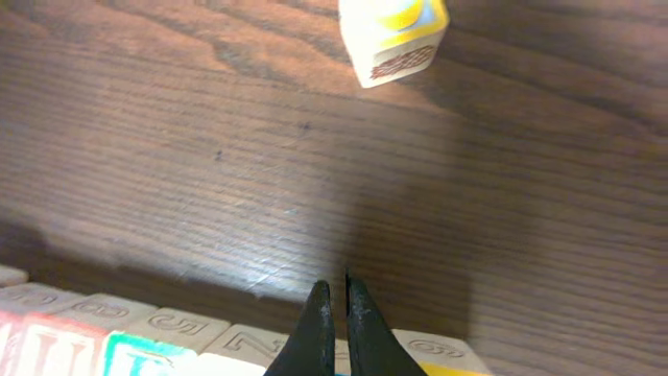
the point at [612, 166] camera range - 13.0 centimeters
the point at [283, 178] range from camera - 13.9 centimeters
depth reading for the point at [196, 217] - 14.0 centimeters
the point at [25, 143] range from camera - 14.9 centimeters
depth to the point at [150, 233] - 14.0 centimeters
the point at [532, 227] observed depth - 13.0 centimeters
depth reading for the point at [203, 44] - 14.8 centimeters
